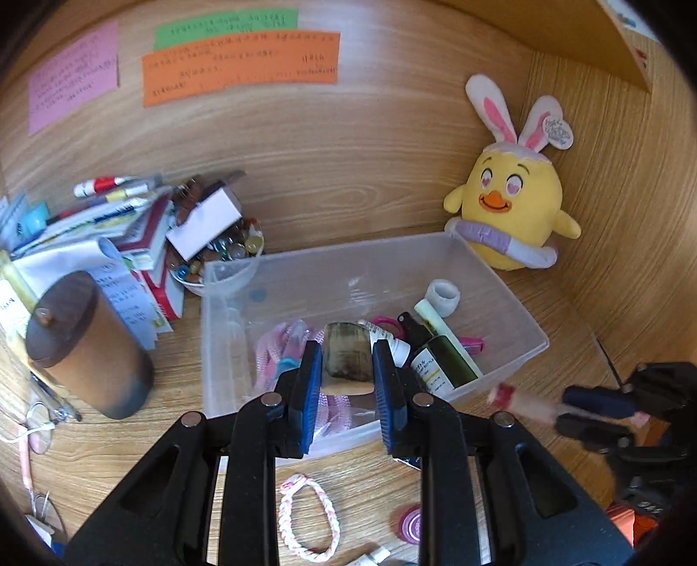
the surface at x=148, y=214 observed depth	7.4 inches
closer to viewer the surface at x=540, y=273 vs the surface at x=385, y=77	the surface at x=385, y=77
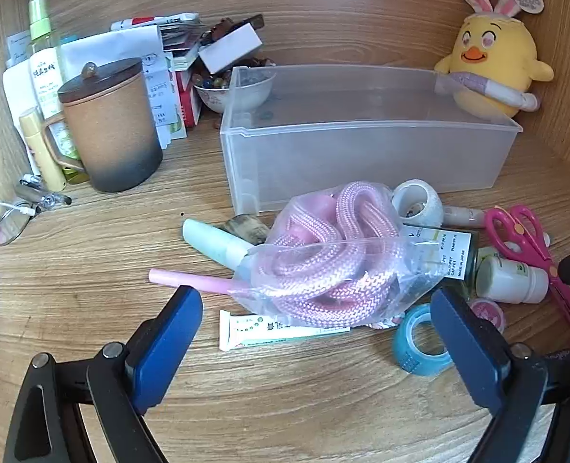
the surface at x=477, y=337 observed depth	2.7 inches
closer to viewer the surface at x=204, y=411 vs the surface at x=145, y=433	the surface at x=145, y=433
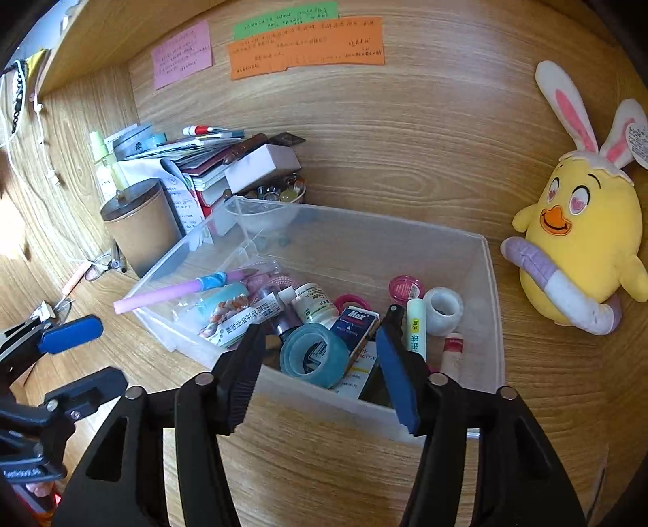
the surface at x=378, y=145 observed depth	10.7 inches
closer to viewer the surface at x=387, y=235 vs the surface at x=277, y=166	the surface at x=387, y=235
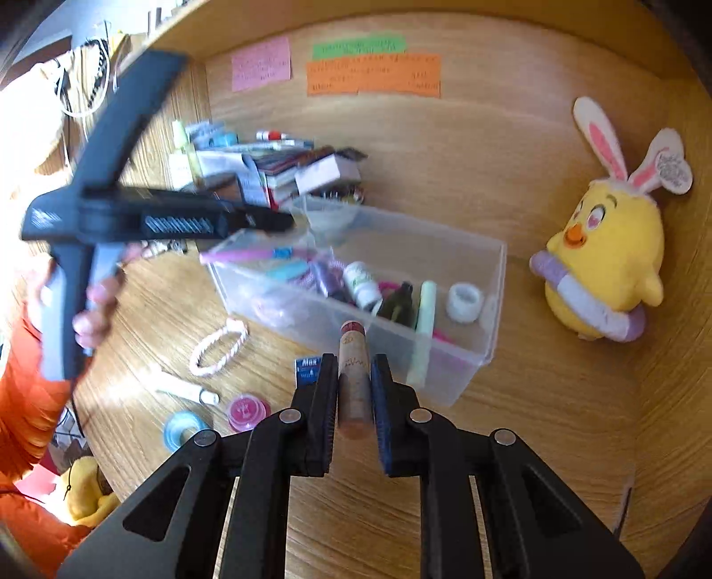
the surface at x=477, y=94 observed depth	9.9 inches
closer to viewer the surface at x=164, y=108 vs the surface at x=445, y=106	the surface at x=445, y=106
